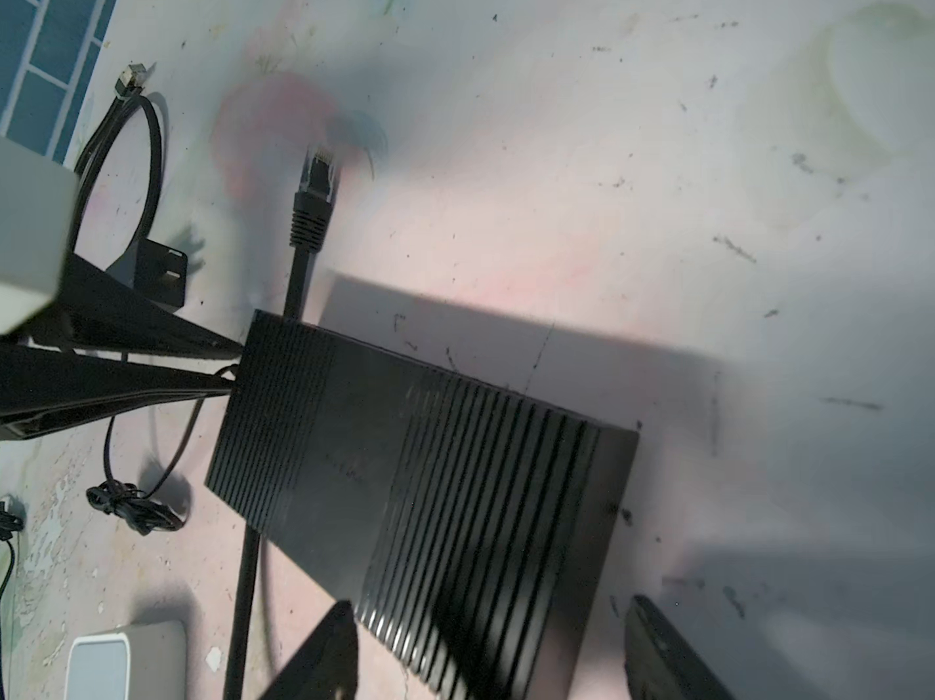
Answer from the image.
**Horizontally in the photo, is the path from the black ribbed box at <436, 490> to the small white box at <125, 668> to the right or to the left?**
left

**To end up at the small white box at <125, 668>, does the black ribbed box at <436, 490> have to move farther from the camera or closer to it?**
farther

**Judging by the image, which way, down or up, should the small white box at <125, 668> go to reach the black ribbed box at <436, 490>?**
up

